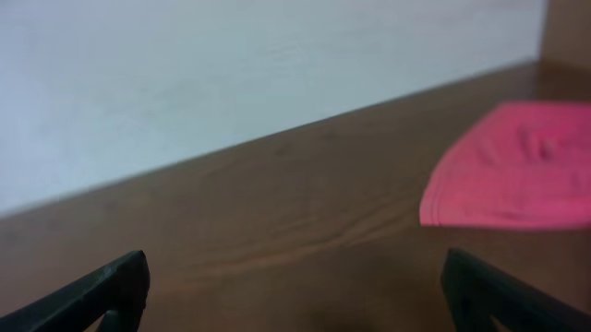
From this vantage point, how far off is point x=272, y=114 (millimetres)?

577

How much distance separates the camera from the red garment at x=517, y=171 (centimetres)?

33.8

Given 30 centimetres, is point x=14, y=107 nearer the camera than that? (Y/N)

N

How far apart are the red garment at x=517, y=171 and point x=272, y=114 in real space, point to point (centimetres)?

39.3

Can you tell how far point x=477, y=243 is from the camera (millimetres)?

280

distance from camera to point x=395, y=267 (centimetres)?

28.1

